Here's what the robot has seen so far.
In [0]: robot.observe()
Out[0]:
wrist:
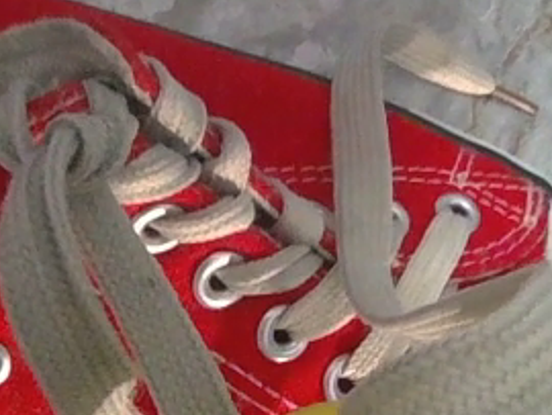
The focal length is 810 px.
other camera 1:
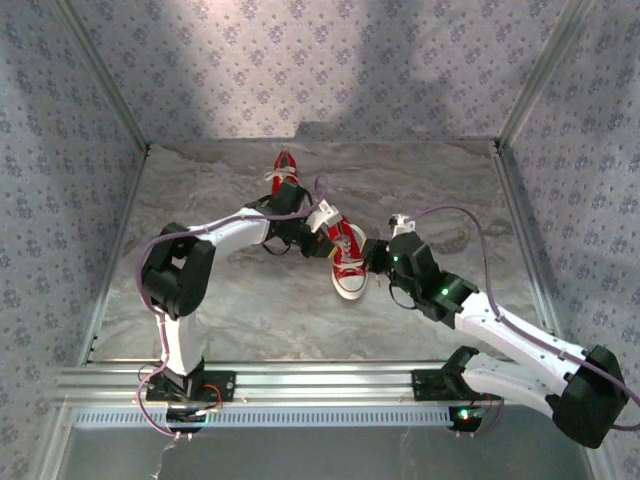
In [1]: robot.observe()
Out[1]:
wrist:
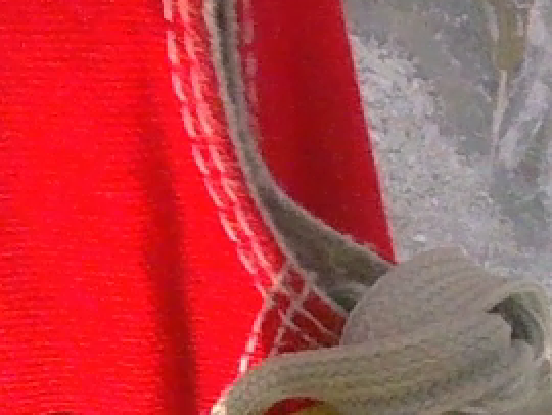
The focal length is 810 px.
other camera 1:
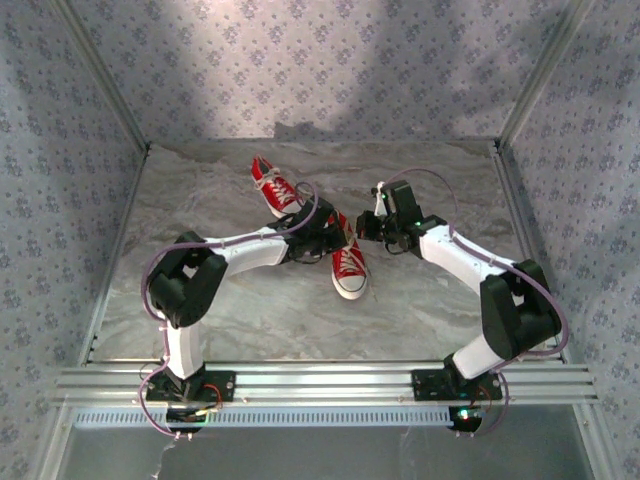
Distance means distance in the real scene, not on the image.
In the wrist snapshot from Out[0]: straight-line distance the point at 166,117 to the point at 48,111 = 1.7 centimetres
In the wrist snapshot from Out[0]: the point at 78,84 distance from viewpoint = 10.8 centimetres
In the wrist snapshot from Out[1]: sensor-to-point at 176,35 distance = 8.3 centimetres
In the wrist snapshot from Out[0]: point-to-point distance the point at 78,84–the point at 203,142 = 2.1 centimetres
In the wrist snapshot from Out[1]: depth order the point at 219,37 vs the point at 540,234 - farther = the point at 540,234
